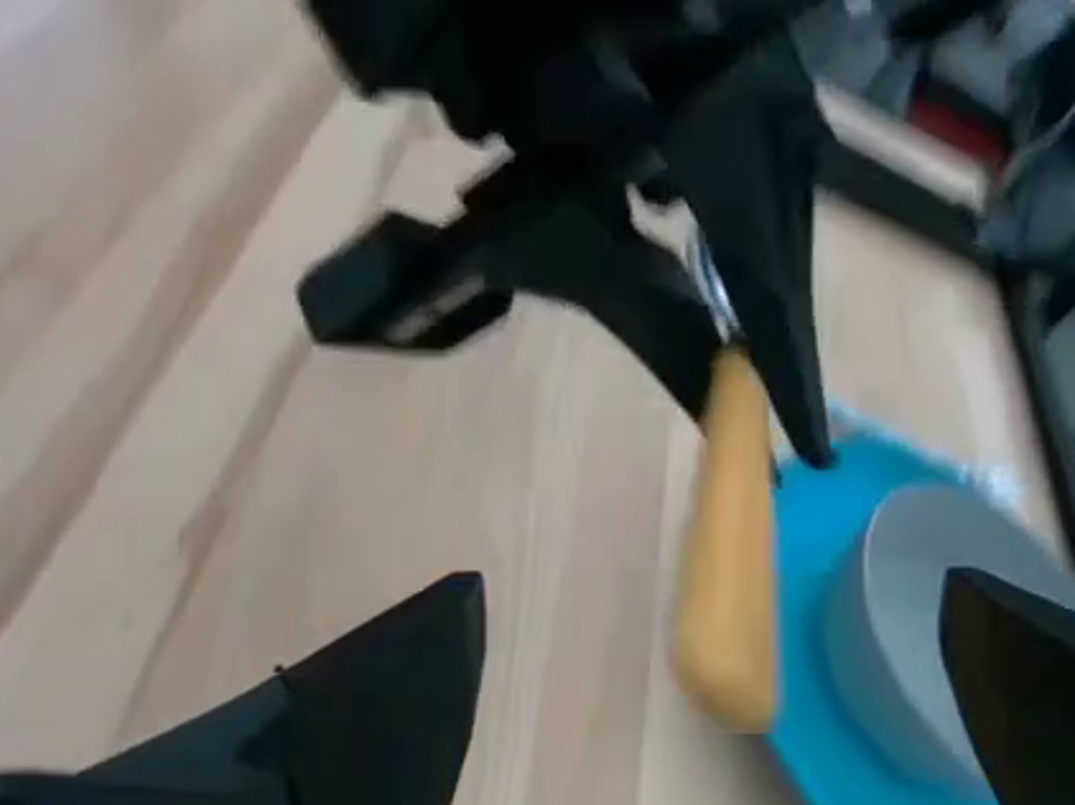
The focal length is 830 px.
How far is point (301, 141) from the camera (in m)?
0.446
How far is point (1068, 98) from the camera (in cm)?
247.3
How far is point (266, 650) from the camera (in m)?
0.299
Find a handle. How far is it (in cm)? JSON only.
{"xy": [724, 653], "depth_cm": 9.2}
